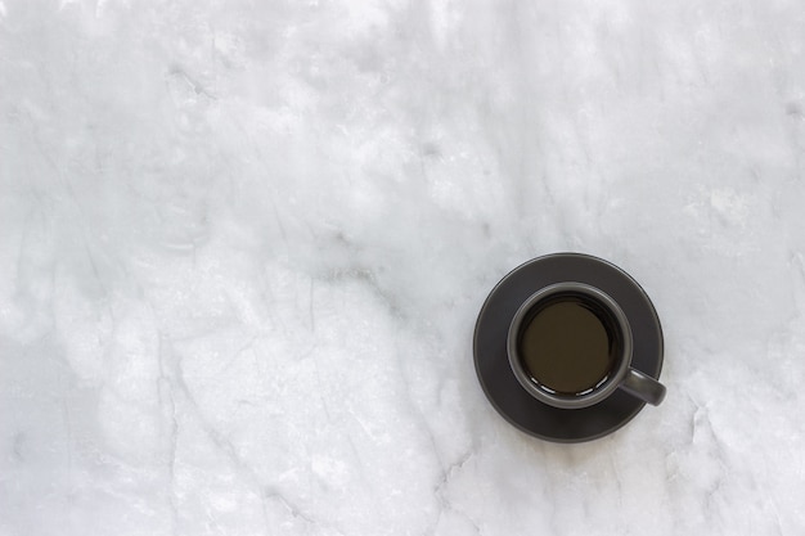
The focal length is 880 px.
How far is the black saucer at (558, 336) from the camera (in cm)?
88.0
